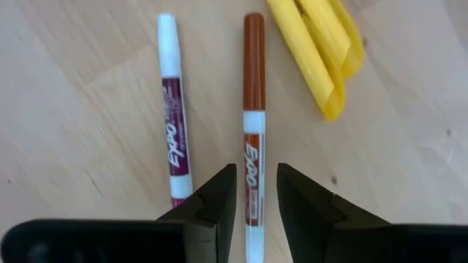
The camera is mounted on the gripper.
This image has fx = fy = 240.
(1) In a pixel editor, which arrow, right or left, would you hold to drag a marker placed on the white cap at (168, 39) over to the brown cap at (254, 22)?
Solution: right
(2) If someone behind the camera can't find the white cap at (168, 39), should I say check to the left or right of the brown cap at (254, 22)?
Solution: left
